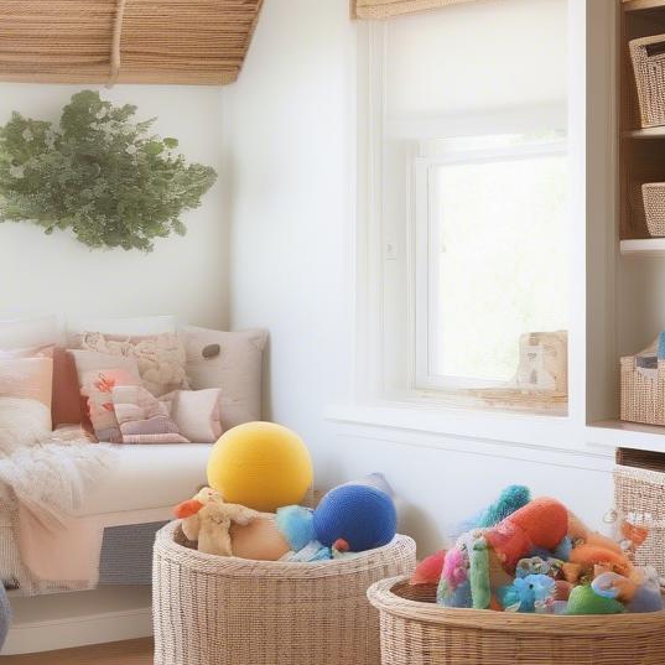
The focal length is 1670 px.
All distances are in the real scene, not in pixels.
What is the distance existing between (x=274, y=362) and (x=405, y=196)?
799mm

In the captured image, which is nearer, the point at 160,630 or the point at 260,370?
the point at 160,630

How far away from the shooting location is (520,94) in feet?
15.2

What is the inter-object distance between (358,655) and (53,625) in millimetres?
988

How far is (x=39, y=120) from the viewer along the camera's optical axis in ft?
18.0

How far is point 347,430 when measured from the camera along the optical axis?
5153 mm

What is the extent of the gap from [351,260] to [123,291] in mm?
962

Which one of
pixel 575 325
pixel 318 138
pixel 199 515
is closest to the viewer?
pixel 575 325

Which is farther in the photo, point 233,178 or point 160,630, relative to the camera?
point 233,178

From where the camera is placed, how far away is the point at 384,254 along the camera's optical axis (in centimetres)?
515

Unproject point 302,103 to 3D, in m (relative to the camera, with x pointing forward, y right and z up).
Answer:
(5.39, -0.10, 0.74)

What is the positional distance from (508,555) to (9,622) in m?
1.67

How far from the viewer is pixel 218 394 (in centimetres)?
532

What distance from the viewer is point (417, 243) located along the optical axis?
5124 millimetres

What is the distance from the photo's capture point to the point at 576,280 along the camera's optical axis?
3604mm

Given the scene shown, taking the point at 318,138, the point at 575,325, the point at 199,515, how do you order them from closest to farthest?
the point at 575,325
the point at 199,515
the point at 318,138

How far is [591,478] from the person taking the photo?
165 inches

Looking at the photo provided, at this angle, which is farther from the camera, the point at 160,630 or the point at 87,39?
the point at 87,39

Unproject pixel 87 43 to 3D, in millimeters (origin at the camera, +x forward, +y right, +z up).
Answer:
(5561, -819, 964)

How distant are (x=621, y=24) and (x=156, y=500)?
2035 millimetres

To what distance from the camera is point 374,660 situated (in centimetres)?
436

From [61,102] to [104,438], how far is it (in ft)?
3.99

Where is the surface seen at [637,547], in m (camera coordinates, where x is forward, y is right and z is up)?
(3.34, 0.61, -0.43)
